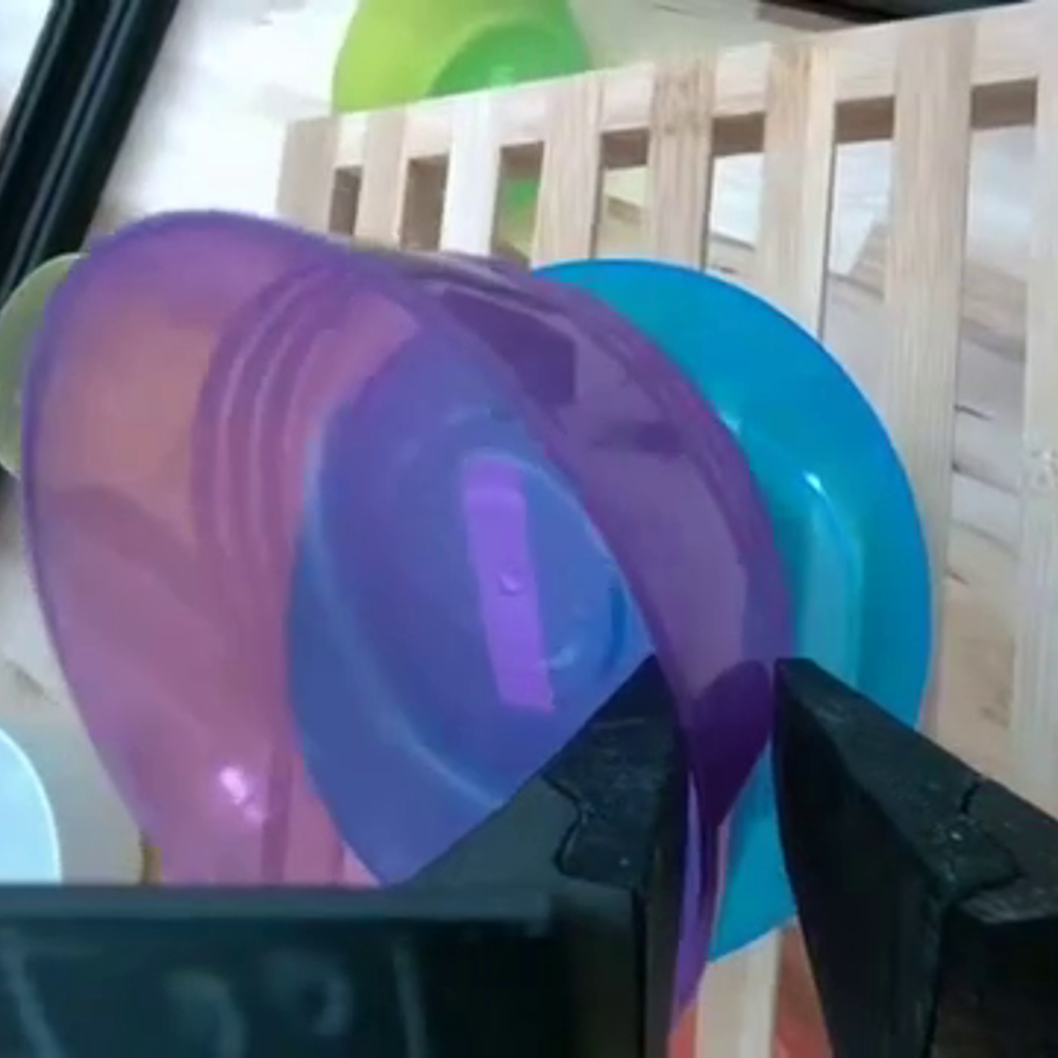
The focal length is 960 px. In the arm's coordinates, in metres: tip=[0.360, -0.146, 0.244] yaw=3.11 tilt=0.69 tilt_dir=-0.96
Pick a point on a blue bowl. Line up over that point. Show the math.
Blue bowl: at (792, 407)
Going straight down, the gripper lands at: (736, 696)
Offset right in the picture ≈ -0.002 m
Offset up in the picture ≈ 0.043 m
Picture right, in the arm's axes = (cos(yaw), sin(yaw)) = (cos(3.11), sin(3.11)) = (-1.000, 0.032)
Picture up, in the arm's axes = (-sin(yaw), cos(yaw)) = (-0.032, -1.000)
Move = offset right · picture right + offset up · picture up = -0.002 · (-1.000, 0.032) + 0.043 · (-0.032, -1.000) = (0.001, -0.043) m
Goal = tip + move = (0.360, -0.146) + (0.001, -0.043) = (0.361, -0.189) m
Length of the move = √(0.001² + (-0.043)²) = 0.043 m
Lined up to begin with (within 0.02 m)? 0.043 ≥ 0.02, so no
